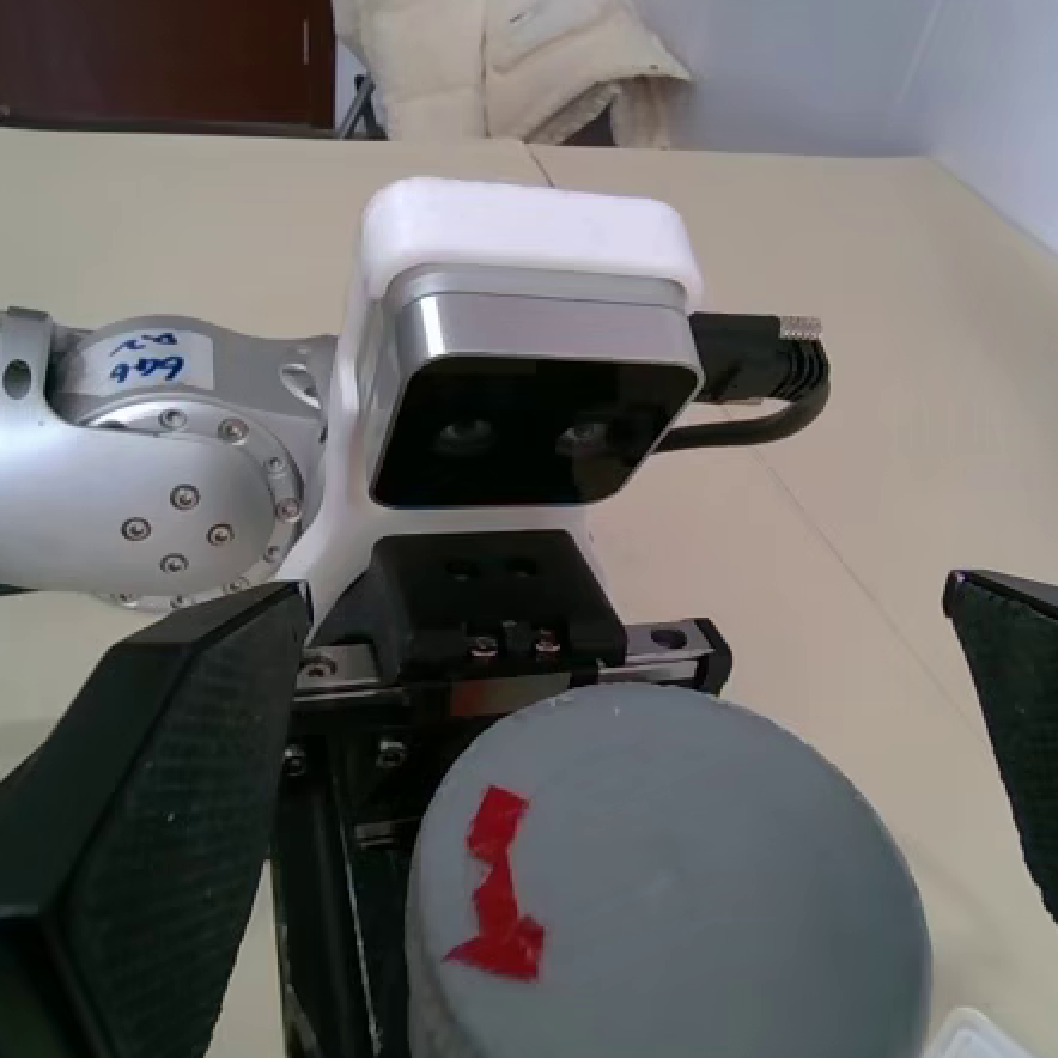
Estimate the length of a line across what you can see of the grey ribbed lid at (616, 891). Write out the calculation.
Physical size ~ 4.4 cm
Endpoints: (408, 891), (917, 891)
Size in the image = 917 - 408 = 509 px
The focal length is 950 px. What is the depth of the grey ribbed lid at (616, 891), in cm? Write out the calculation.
Depth = focal length * physical size / size in the image = 950 * 4.4 / 509 = 8.2 cm
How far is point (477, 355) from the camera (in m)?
0.110
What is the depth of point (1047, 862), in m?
0.082
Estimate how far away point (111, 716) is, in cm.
6.8
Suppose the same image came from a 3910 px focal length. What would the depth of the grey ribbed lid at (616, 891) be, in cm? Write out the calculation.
Depth = focal length * physical size / size in the image = 3910 * 4.4 / 509 = 33.8 cm
